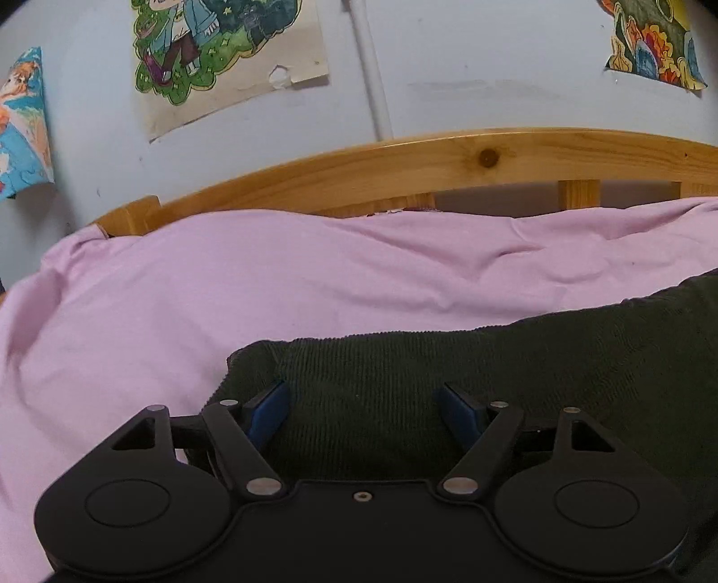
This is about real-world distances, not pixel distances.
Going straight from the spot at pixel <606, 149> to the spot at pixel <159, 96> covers 55 centimeters.
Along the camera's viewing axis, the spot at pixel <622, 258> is 25 centimeters out.
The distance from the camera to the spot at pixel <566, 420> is 8 centimeters.
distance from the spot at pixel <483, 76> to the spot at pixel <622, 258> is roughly 25 centimeters
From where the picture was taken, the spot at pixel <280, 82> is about 32 centimeters away.
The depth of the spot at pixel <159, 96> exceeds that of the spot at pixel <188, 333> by 14 centimeters.
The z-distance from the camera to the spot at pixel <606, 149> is 26 centimeters.
